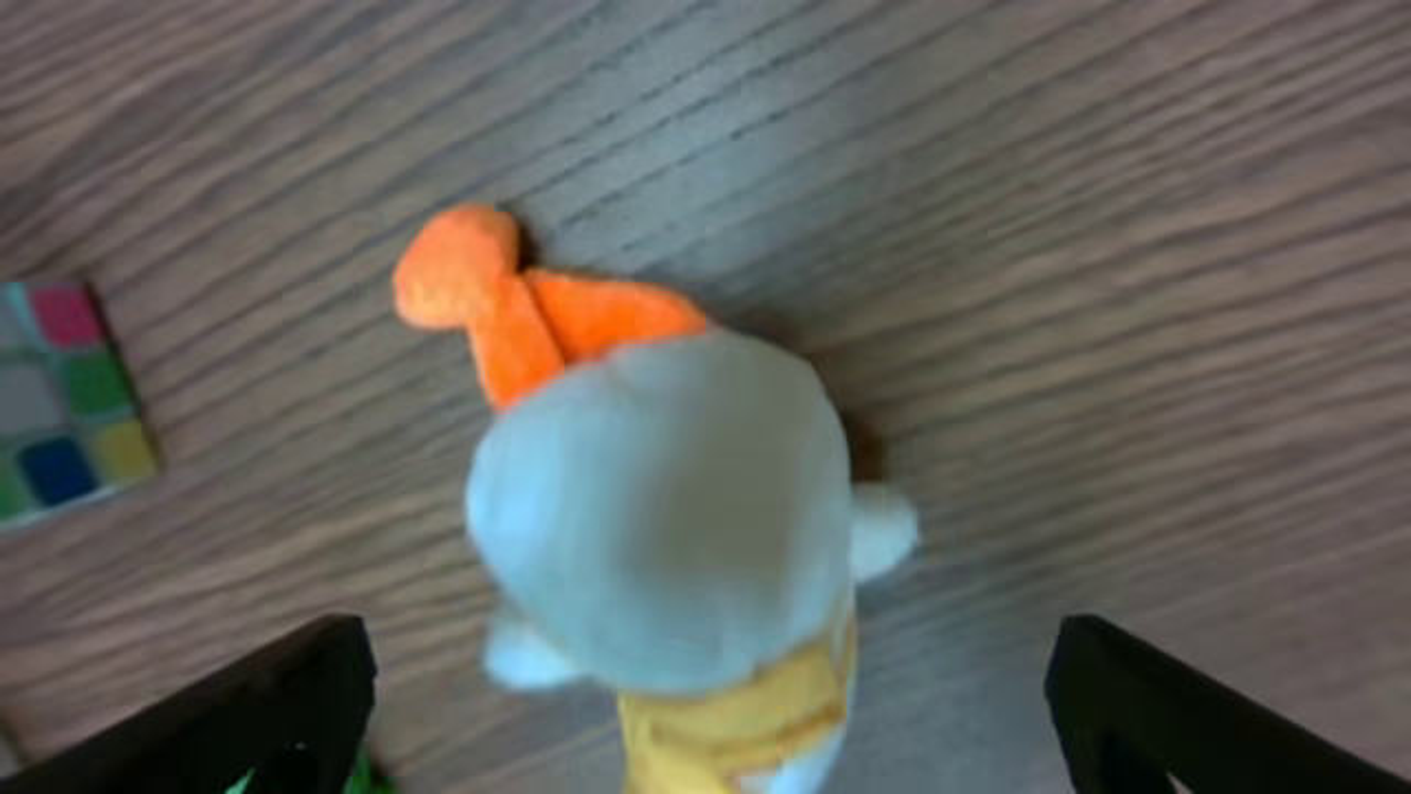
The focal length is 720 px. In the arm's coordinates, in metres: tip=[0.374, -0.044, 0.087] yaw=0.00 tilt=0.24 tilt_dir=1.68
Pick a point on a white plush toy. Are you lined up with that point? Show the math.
White plush toy: at (684, 537)
Spot straight below the gripper: (703, 567)
Gap right in the picture ~ -0.004 m
Gap up in the picture ~ 0.005 m
Picture right, in the arm's axes = (cos(yaw), sin(yaw)) = (cos(0.00), sin(0.00)) = (1.000, 0.000)
Picture up, in the arm's axes = (-sin(yaw), cos(yaw)) = (0.000, 1.000)
Move = gap right * picture right + gap up * picture up = -0.004 * (1.000, 0.000) + 0.005 * (0.000, 1.000) = (-0.004, 0.005) m
Target = tip + move = (0.374, -0.044) + (-0.004, 0.005) = (0.370, -0.039) m
Distance to move = sqrt((-0.004)**2 + 0.005**2) = 0.006 m
Lined up (within 0.02 m)? 0.006 < 0.02, so yes
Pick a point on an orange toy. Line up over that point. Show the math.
Orange toy: at (541, 318)
Spot straight below the gripper: (703, 567)
Gap right in the picture ~ -0.040 m
Gap up in the picture ~ 0.038 m
Picture right, in the arm's axes = (cos(yaw), sin(yaw)) = (cos(0.00), sin(0.00)) = (1.000, 0.000)
Picture up, in the arm's axes = (-sin(yaw), cos(yaw)) = (0.000, 1.000)
Move = gap right * picture right + gap up * picture up = -0.040 * (1.000, 0.000) + 0.038 * (0.000, 1.000) = (-0.040, 0.038) m
Target = tip + move = (0.374, -0.044) + (-0.040, 0.038) = (0.334, -0.006) m
Distance to move = sqrt((-0.040)**2 + 0.038**2) = 0.055 m
Lined up before the move (within 0.02 m)? 0.055 >= 0.02, so no
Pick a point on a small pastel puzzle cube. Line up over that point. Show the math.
Small pastel puzzle cube: at (76, 451)
Spot straight below the gripper: (703, 567)
Gap right in the picture ~ -0.157 m
Gap up in the picture ~ 0.004 m
Picture right, in the arm's axes = (cos(yaw), sin(yaw)) = (cos(0.00), sin(0.00)) = (1.000, 0.000)
Picture up, in the arm's axes = (-sin(yaw), cos(yaw)) = (0.000, 1.000)
Move = gap right * picture right + gap up * picture up = -0.157 * (1.000, 0.000) + 0.004 * (0.000, 1.000) = (-0.157, 0.004) m
Target = tip + move = (0.374, -0.044) + (-0.157, 0.004) = (0.217, -0.040) m
Distance to move = sqrt((-0.157)**2 + 0.004**2) = 0.157 m
Lined up before the move (within 0.02 m)? 0.157 >= 0.02, so no
